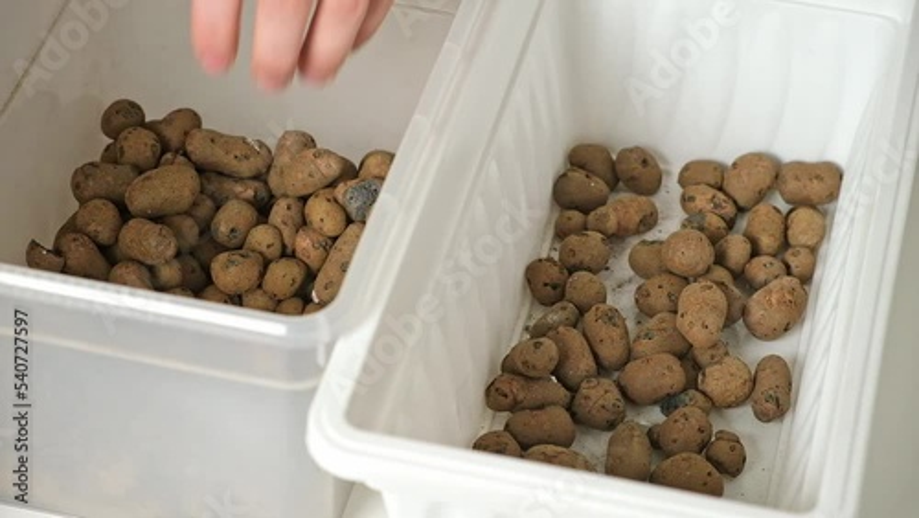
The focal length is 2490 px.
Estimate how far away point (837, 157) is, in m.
0.828
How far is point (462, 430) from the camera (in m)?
0.760
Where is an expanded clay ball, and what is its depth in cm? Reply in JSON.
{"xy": [524, 394], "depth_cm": 76.5}
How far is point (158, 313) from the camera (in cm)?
67.9
